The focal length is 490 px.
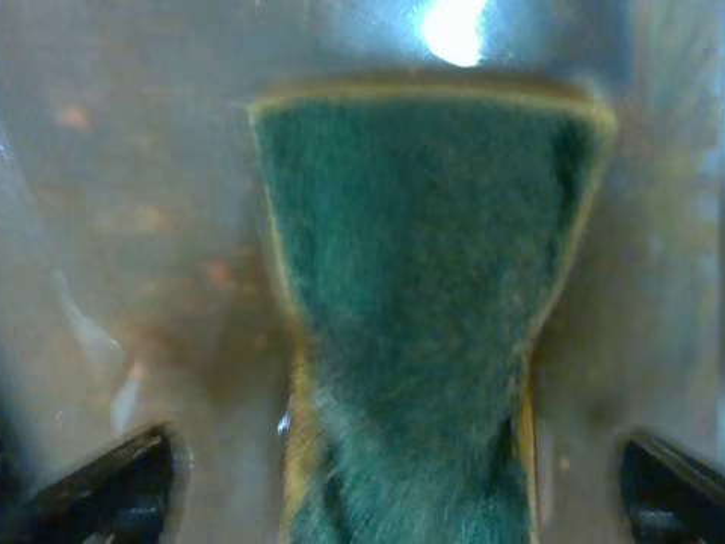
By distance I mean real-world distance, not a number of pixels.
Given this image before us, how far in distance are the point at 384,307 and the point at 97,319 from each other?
65 millimetres

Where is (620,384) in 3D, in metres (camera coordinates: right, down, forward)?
(0.054, 0.024, 0.099)

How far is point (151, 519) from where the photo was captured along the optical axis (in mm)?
86

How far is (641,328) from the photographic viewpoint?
9.5 centimetres

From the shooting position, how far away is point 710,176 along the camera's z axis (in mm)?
84

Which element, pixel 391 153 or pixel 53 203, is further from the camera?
pixel 53 203

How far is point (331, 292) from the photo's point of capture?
0.08 m

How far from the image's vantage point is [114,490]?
0.246ft

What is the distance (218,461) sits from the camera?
114mm

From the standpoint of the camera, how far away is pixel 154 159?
0.312 feet

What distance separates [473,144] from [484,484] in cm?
5.6

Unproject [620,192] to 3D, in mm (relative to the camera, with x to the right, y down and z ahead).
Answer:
(48, -15, 87)

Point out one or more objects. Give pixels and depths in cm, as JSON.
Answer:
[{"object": "green sponge", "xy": [416, 302], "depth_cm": 7.7}]

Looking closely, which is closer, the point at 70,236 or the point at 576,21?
the point at 576,21

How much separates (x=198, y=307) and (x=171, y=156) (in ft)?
0.10

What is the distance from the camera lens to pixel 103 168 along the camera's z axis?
96 mm

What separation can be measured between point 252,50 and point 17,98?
0.149 ft
